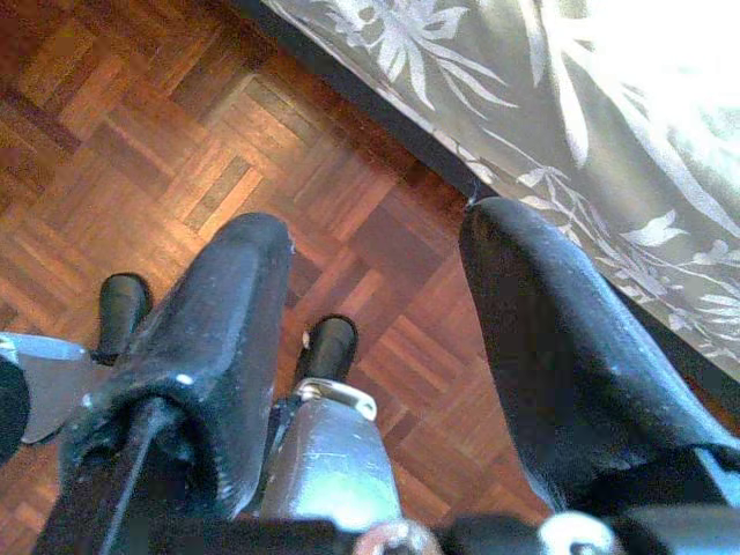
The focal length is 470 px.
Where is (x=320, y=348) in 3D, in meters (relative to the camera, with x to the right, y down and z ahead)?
(-0.066, 0.106, 0.649)

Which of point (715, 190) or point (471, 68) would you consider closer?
point (715, 190)

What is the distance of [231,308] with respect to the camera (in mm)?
63

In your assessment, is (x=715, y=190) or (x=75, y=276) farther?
(x=75, y=276)

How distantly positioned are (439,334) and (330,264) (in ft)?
0.639

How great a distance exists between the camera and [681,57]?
0.877 feet

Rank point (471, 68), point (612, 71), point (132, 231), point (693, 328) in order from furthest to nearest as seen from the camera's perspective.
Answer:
point (132, 231)
point (693, 328)
point (471, 68)
point (612, 71)

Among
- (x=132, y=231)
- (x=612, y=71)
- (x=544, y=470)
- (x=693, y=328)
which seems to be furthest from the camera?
(x=132, y=231)

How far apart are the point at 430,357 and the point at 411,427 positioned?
4.42 inches

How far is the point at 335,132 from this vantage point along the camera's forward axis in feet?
2.174

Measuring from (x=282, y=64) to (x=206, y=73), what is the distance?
10.7cm

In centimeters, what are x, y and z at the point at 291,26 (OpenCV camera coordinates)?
(-8.9, -28.8, 54.1)

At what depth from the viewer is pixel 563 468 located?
0.212ft

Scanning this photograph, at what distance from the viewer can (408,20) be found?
354 mm

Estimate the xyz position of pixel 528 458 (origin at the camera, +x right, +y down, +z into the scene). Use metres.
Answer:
(0.025, 0.029, 0.072)

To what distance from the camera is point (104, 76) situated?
64.6 centimetres

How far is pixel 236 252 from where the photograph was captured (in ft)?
0.235

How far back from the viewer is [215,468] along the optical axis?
0.063 m

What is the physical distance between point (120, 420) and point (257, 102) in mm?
661

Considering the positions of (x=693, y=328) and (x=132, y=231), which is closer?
(x=693, y=328)

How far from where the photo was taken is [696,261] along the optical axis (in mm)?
365

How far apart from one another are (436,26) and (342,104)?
1.107 ft

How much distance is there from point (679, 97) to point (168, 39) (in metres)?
0.631
